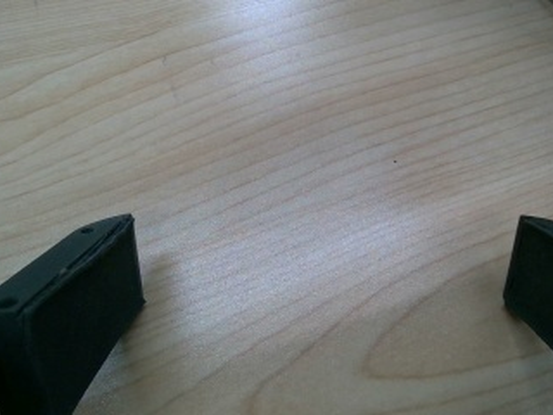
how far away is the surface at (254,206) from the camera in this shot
About 10.8 centimeters
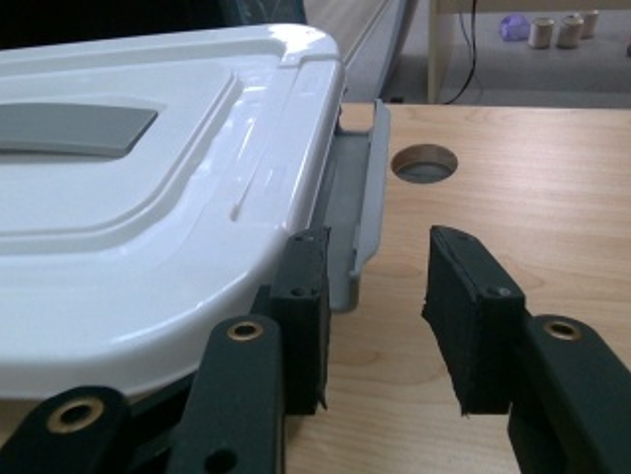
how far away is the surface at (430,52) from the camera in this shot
About 143.4 centimeters
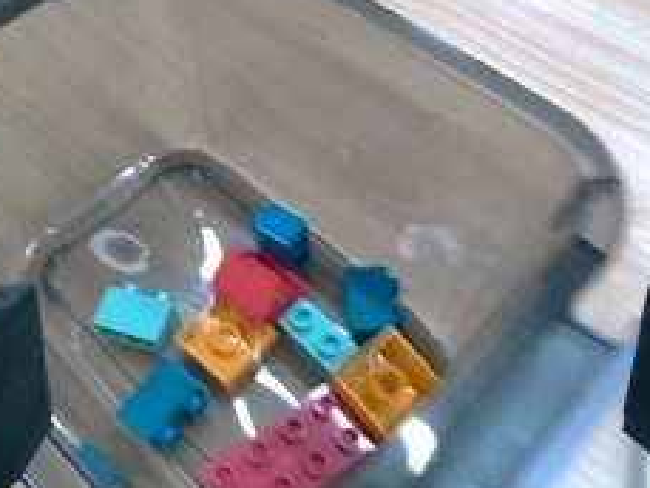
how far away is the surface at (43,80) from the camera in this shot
About 26.8 centimeters
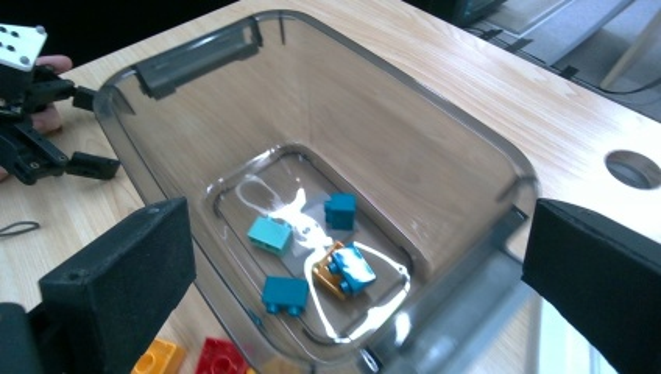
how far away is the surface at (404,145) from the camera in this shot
About 23.8 centimeters
